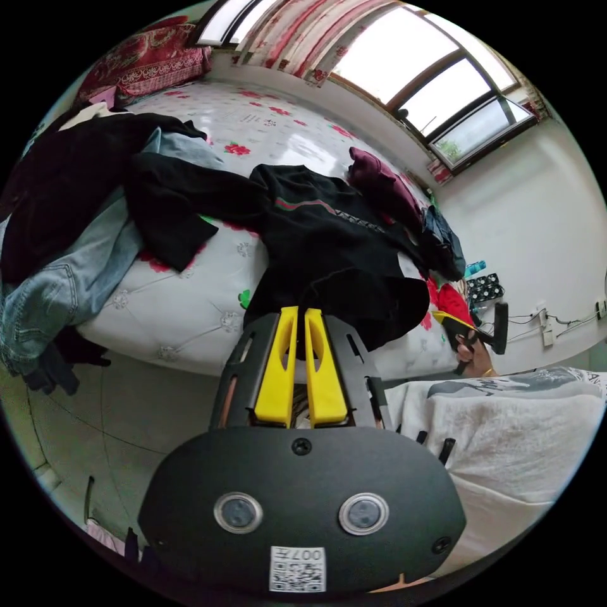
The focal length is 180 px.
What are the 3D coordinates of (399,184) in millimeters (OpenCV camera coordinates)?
(394, -528, 584)

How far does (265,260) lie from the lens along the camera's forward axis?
12.84 inches

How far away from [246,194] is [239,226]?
7.4cm

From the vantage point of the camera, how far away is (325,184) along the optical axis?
1.561ft

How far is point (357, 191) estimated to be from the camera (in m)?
0.616

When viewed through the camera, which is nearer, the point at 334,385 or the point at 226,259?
the point at 334,385

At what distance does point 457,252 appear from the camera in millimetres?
714

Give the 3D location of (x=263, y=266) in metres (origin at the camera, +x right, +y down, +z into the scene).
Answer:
(-0.081, -0.079, 0.321)

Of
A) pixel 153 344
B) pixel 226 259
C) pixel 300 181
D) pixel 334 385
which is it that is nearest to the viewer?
pixel 334 385

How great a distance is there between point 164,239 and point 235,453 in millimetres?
330

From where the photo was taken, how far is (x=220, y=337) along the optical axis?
0.250m

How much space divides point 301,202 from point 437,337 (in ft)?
2.203

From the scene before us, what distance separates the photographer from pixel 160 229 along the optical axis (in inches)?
8.92

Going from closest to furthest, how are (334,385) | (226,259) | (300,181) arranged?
(334,385)
(226,259)
(300,181)

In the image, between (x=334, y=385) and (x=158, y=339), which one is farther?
(x=158, y=339)

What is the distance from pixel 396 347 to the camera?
0.438 meters

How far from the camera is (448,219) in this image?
139.0 centimetres

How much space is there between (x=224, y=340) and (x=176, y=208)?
25.4 centimetres

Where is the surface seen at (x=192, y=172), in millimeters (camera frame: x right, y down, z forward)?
(-232, -275, 252)

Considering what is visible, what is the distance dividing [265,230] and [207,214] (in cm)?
12.3

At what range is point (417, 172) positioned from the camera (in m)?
1.386

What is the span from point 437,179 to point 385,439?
7.832 ft

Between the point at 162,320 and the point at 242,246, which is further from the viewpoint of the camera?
the point at 242,246
